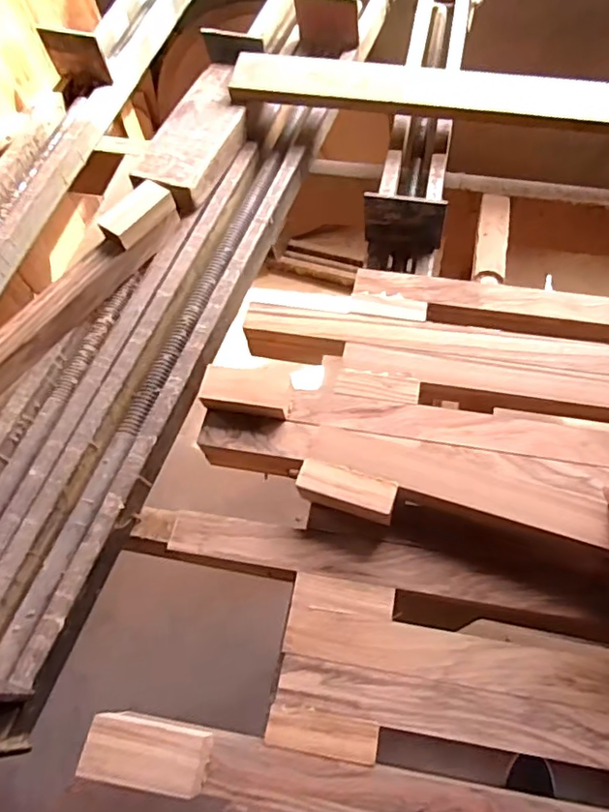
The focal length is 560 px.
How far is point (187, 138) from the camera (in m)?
0.90
